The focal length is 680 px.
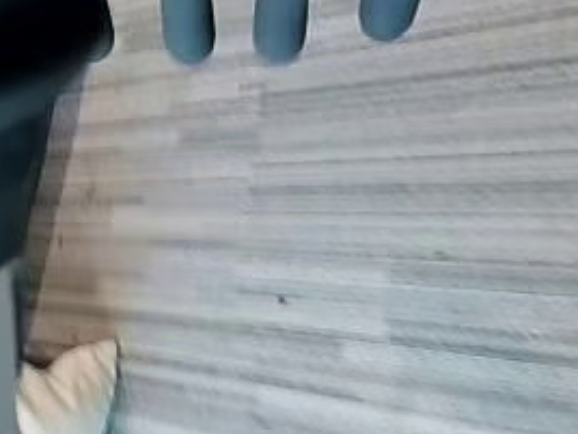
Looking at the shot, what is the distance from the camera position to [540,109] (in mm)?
709

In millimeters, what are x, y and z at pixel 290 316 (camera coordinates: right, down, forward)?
(0, 109, 766)

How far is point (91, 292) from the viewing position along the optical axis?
89.4 centimetres

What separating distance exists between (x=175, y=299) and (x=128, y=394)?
5.17 inches

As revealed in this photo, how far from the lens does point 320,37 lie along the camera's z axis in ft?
2.740

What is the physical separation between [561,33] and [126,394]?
61.7 centimetres

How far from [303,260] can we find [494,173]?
211mm

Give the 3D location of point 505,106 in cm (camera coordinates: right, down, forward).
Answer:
(20.8, -10.9, 72.2)

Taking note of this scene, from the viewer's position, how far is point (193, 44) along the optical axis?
0.577 ft

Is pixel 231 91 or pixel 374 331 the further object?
pixel 231 91

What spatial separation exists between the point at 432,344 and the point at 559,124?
239 mm

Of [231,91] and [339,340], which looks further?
[231,91]

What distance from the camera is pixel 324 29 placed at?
2.737ft

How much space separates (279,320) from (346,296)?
8.0cm

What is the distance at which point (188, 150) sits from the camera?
880mm

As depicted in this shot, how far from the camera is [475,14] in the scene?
75.9 cm

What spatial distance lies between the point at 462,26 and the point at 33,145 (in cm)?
75.3

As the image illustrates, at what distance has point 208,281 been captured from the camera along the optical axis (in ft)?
2.692

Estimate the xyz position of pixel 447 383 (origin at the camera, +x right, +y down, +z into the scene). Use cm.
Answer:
(14.3, 15.4, 68.6)

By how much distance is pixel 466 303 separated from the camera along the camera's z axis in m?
0.696
